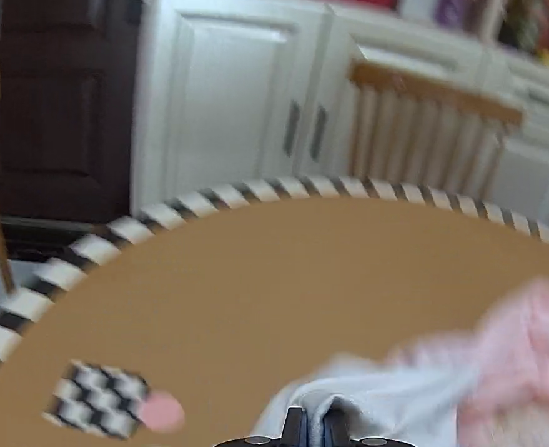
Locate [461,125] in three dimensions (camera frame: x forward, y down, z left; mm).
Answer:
(1078, -254, -450)

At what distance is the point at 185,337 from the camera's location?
1.042 ft

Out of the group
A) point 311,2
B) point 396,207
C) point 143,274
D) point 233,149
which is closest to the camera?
point 143,274

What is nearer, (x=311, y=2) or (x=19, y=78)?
(x=311, y=2)

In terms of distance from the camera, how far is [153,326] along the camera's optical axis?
323 millimetres

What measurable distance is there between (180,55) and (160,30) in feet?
0.288

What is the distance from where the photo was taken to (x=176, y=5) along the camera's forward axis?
3.451 ft

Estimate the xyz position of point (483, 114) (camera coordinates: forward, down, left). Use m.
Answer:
(1.044, -0.282, -0.495)

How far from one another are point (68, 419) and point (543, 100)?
1.309 metres

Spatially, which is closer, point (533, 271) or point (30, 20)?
point (533, 271)

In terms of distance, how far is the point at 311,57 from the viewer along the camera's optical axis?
110.9cm

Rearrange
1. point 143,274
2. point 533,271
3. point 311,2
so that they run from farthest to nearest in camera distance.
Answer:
point 311,2
point 533,271
point 143,274

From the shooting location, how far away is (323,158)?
1225 mm

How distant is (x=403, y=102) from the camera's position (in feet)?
3.541

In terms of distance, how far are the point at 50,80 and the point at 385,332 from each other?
167.7 cm

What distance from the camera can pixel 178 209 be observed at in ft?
1.590

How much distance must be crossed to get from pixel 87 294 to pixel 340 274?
0.726 feet

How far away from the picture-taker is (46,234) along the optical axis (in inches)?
69.16

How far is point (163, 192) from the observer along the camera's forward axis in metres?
1.278

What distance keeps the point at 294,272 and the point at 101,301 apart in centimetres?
16.8

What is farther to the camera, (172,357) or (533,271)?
(533,271)

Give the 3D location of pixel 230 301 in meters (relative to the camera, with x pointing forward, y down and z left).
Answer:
(0.361, 0.060, 0.034)

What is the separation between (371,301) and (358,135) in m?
0.776
